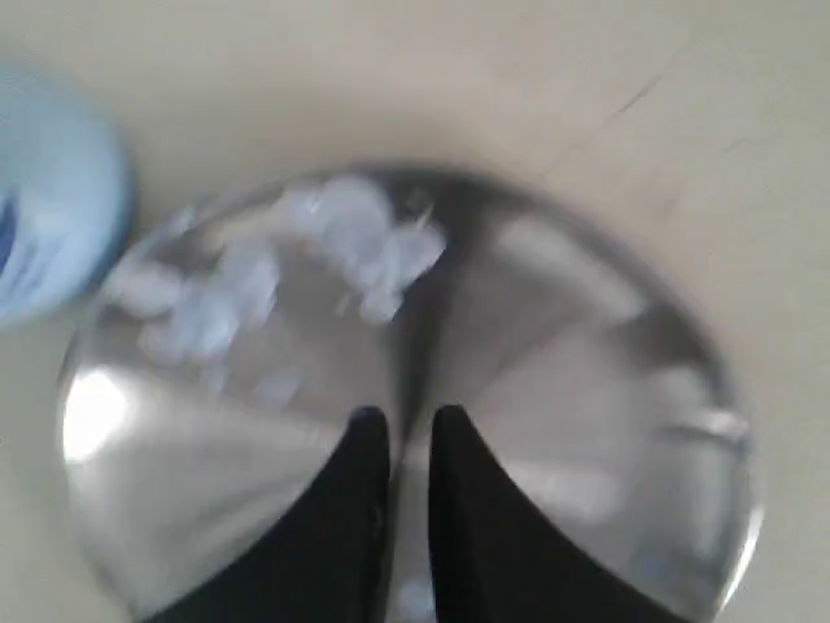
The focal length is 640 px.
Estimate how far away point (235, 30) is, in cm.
19.3
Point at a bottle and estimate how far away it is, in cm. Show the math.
Location: (65, 169)
Endpoints: (66, 91), (66, 300)
Size in the image = 300 − 91 = 209 px
Actual size ≈ 6.3 cm
Distance from the camera = focal length × actual size / size in the image = 640 × 6.3 / 209 = 19.3 cm
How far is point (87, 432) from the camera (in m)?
0.192
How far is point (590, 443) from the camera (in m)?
0.190
